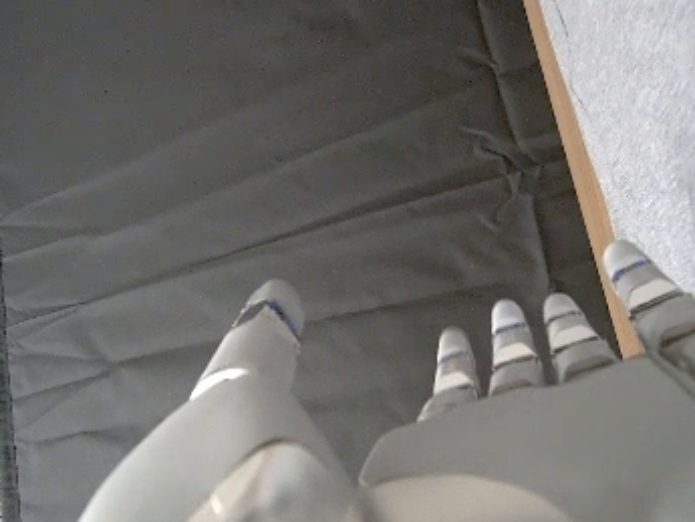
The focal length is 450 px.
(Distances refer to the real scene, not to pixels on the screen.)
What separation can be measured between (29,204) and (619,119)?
74.5 centimetres

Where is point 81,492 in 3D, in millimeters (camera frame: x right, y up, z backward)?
(-341, -277, -591)

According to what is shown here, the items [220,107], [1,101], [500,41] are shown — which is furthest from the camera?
[1,101]

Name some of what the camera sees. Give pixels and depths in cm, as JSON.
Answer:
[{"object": "dark curtain", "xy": [238, 144], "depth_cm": 59.0}]

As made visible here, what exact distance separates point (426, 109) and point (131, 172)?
0.401 metres

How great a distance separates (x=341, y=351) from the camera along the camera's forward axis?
515mm

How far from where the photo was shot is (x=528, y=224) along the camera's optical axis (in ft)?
1.536

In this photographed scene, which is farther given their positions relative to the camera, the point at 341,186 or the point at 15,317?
the point at 15,317

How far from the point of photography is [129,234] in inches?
24.44

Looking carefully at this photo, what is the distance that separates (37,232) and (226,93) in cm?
33.1

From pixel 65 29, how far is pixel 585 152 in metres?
0.740

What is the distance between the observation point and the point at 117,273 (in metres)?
0.619

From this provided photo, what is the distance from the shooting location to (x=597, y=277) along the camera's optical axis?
0.442m

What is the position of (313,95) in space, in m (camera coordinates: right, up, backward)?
(-0.040, 0.186, -0.568)

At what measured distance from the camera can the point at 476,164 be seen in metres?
0.493

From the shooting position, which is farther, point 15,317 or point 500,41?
point 15,317

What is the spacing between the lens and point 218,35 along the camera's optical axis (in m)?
0.628

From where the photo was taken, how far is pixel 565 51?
355 millimetres
